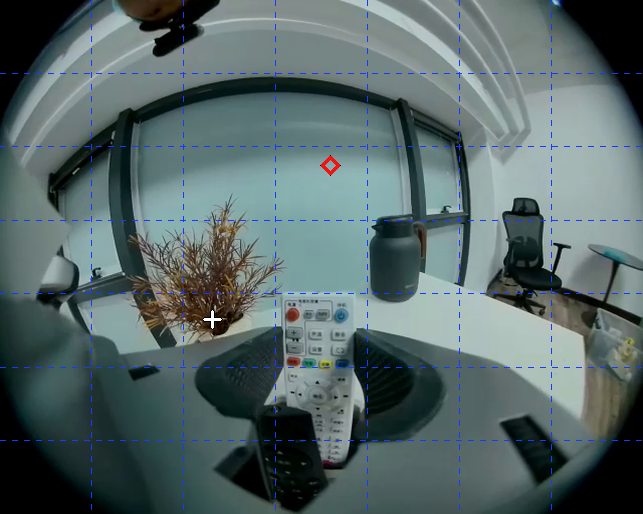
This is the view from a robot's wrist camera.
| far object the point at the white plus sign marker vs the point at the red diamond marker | The point at the red diamond marker. |
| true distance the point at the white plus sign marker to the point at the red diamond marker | 82.0 centimetres. |
